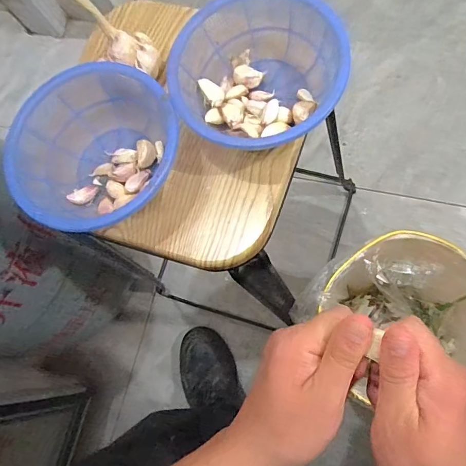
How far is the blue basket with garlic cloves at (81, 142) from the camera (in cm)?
37.8
